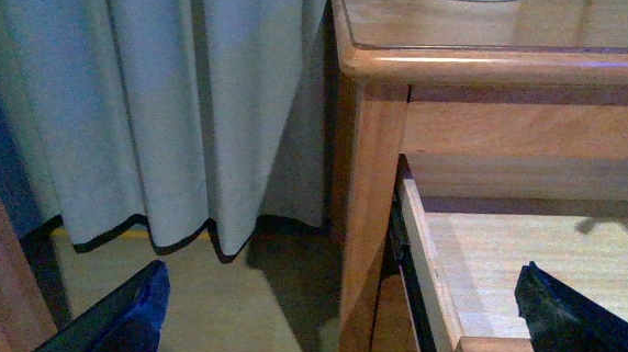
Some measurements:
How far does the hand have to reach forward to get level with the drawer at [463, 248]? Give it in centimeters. Ignoring sideways offset, the drawer at [463, 248] is ahead of the fingertips along the gripper's pointing direction by 21.5 cm.
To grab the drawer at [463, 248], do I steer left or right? Measured against the claw, the drawer at [463, 248] lies right.
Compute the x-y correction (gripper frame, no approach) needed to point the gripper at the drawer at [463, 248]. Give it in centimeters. To center the drawer at [463, 248] on the tool axis, the gripper moves 12.8 cm right and 15.7 cm down.
